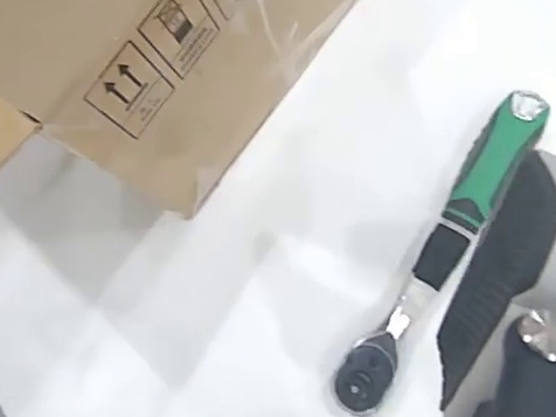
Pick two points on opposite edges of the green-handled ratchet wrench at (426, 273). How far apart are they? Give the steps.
Physical size ≈ 19.7 cm
Opposite edges: (346, 408), (534, 93)
Apparent size = √((534 − 346)² + (408 − 93)²) = 367 px
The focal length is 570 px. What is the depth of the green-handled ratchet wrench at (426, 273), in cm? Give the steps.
Distance from the camera = focal length × physical size / apparent size = 570 × 19.7 / 367 = 30.6 cm
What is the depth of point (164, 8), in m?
0.246
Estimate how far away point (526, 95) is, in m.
0.315
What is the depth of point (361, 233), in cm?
33.5
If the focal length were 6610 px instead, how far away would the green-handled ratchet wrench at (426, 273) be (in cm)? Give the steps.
Distance from the camera = focal length × physical size / apparent size = 6610 × 19.7 / 367 = 354.8 cm
